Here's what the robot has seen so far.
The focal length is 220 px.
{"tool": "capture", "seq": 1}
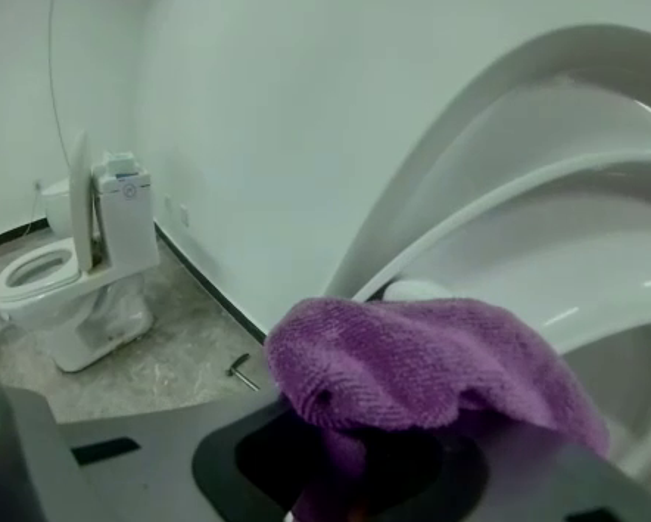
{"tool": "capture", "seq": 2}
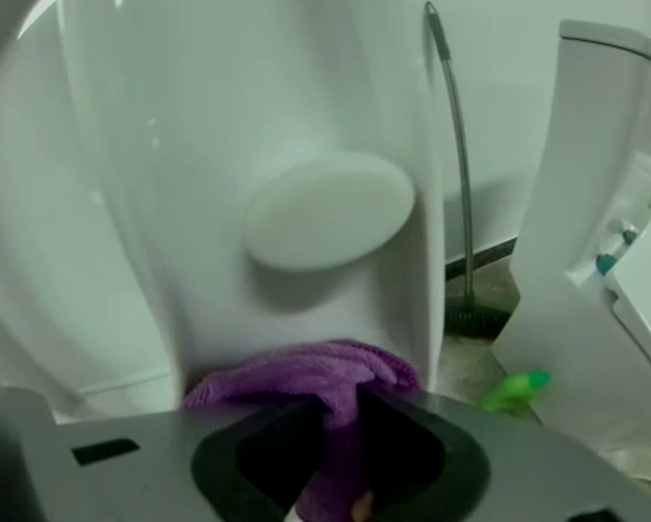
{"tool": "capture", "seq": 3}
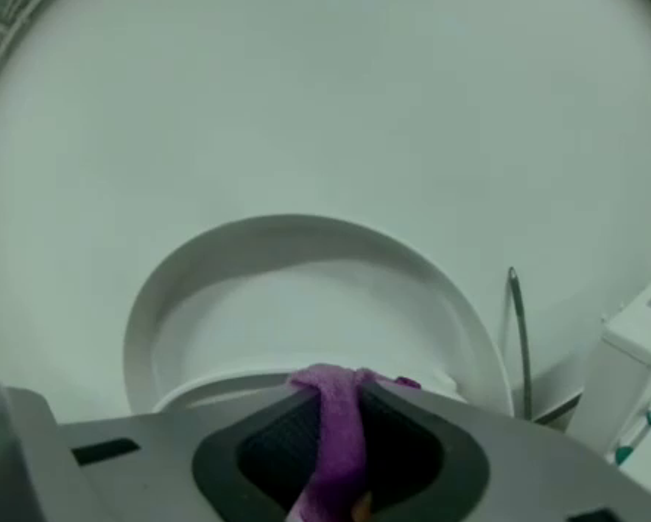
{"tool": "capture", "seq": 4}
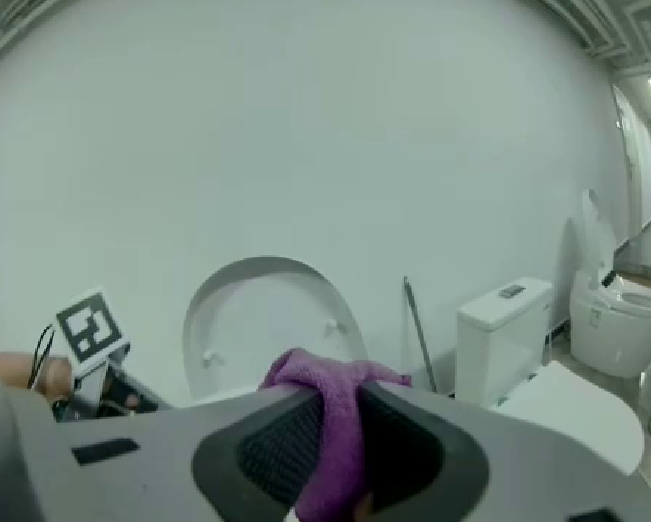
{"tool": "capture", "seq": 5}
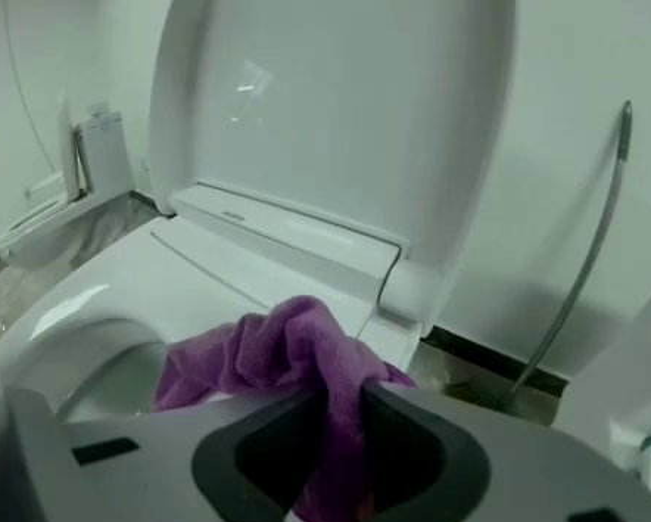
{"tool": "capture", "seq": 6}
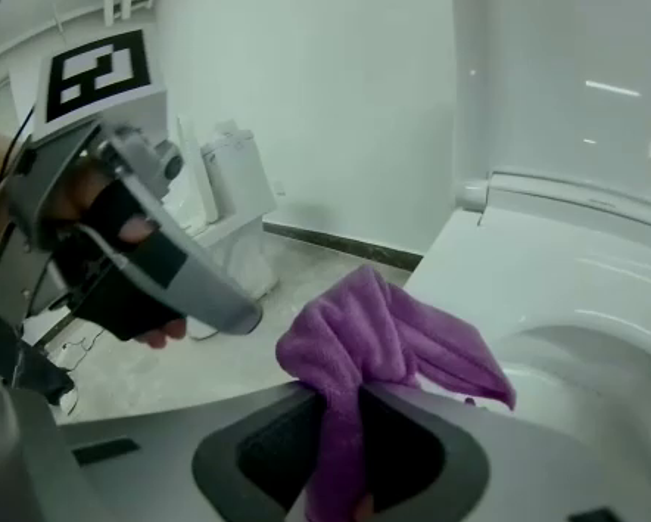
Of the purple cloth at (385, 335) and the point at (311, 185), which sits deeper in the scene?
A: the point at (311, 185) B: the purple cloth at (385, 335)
A
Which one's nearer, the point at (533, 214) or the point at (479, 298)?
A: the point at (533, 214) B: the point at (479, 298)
B
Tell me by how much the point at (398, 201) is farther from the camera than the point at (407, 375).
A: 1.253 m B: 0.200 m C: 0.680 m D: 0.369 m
C
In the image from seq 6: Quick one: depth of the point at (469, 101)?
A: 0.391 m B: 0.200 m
B
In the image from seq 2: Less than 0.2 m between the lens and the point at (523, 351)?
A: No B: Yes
A
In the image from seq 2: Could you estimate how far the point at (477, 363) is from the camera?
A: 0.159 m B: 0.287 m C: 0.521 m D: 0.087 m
C
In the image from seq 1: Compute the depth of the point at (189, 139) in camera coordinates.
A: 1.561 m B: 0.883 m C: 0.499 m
B
